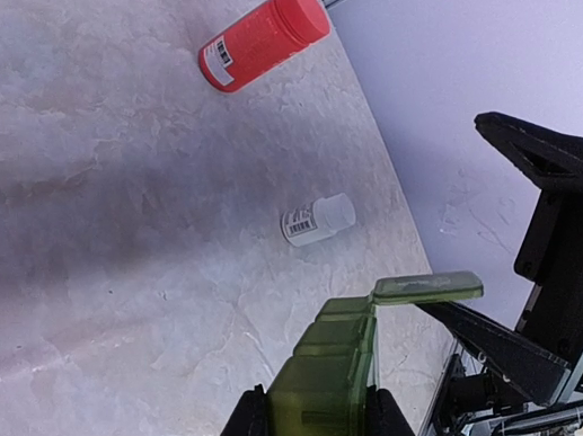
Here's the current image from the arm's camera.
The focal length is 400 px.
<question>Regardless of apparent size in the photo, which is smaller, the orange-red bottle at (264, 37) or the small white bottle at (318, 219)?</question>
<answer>the small white bottle</answer>
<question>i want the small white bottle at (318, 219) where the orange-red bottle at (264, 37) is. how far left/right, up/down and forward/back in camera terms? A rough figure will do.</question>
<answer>left 2 inches, then up 6 inches, then back 2 inches</answer>
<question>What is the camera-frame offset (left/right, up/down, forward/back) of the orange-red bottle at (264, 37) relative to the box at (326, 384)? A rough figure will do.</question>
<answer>left 2 inches, then up 7 inches, then forward 8 inches</answer>
